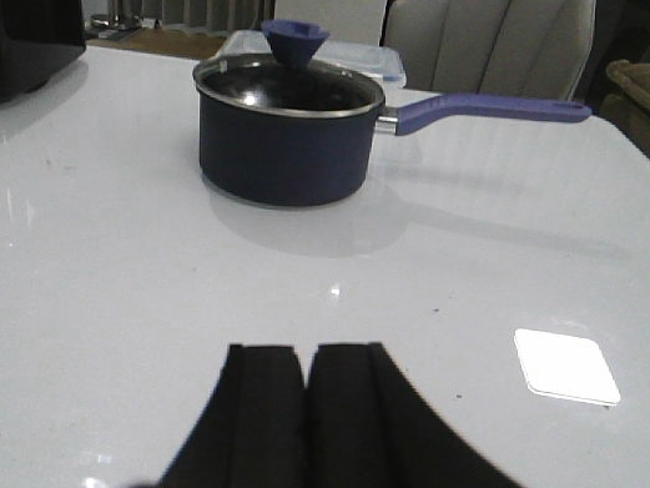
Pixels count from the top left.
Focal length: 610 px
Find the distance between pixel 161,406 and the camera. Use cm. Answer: 32.6 cm
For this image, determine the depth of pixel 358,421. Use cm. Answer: 9.5 cm
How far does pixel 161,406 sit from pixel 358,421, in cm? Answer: 25.6 cm
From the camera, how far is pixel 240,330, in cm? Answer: 38.7 cm
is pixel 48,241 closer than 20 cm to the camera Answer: no
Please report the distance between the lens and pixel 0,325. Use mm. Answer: 360 mm
